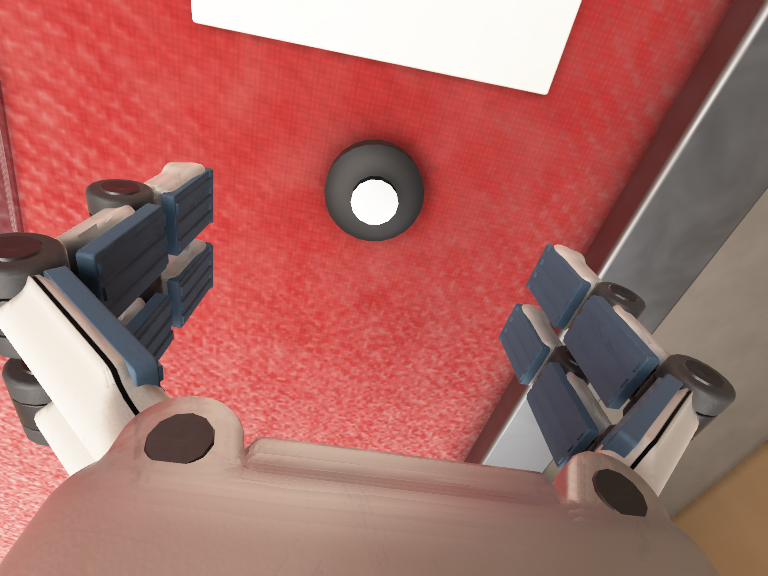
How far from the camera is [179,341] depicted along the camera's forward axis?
13.98 inches

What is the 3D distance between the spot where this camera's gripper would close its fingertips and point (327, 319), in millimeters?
207

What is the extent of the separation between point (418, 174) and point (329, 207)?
0.066 meters

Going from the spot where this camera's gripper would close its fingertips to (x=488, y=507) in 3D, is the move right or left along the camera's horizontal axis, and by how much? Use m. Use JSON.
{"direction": "right", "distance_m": 0.016}

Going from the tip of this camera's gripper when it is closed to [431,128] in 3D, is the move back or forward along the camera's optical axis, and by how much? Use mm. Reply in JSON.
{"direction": "forward", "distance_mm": 112}

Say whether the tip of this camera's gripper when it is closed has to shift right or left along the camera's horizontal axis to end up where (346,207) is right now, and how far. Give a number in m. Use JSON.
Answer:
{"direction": "left", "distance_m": 0.023}

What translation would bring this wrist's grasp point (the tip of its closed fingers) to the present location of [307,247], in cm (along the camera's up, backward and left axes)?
(2.3, -15.8, 5.8)

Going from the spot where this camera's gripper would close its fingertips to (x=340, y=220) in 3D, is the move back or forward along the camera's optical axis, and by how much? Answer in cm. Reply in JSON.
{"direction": "forward", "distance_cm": 12.6}

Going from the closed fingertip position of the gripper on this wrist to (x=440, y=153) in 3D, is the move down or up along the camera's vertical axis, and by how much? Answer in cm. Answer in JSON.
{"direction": "up", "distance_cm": 8.5}

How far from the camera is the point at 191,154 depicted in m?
0.266

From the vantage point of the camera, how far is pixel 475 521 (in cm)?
4.7

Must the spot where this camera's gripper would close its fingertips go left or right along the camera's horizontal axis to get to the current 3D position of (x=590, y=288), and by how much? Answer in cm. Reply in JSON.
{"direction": "right", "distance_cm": 6.9}

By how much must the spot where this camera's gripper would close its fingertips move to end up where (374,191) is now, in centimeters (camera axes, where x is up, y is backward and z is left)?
(5.5, -10.6, 0.3)

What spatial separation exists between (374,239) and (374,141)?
0.068m

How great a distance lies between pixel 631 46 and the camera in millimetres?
238

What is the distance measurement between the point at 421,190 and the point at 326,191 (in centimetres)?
6.6

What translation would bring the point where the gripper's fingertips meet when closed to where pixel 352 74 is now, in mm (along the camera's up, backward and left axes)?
(125, -94, 17)

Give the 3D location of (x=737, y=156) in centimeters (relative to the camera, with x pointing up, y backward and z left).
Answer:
(8.4, -24.7, -22.6)

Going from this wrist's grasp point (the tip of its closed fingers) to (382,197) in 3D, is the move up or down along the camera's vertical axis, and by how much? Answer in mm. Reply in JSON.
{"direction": "up", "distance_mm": 51}

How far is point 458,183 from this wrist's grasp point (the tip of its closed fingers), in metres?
0.160
